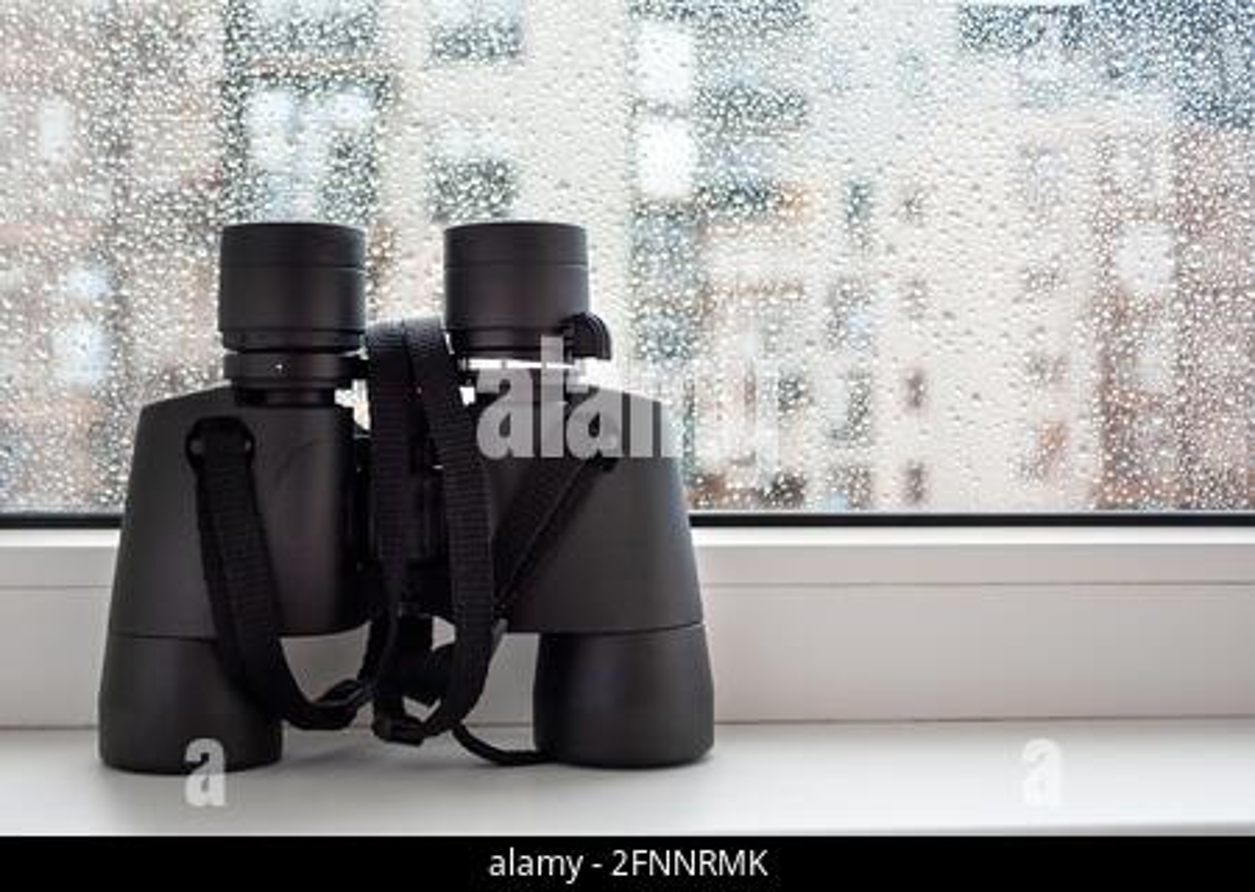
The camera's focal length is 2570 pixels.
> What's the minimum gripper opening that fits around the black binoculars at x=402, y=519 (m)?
~0.159 m.
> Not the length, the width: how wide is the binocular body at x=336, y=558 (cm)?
~17.0 cm.
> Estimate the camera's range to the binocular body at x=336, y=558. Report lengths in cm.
~73.4 cm.
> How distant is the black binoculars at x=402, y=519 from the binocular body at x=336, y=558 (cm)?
~3.1 cm.
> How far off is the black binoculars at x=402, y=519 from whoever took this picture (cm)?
~71.5 cm.
